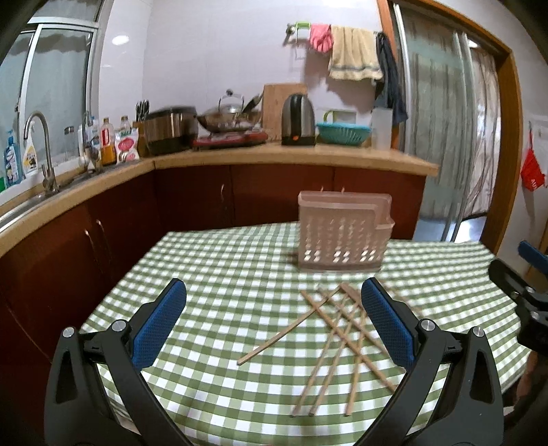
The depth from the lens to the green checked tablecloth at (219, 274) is 16.0 inches.
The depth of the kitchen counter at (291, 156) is 26.3 inches.
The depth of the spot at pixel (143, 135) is 35.5 inches.
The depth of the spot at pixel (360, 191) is 27.2 inches.
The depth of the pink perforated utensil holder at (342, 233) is 14.3 inches.
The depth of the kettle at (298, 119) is 29.7 inches.
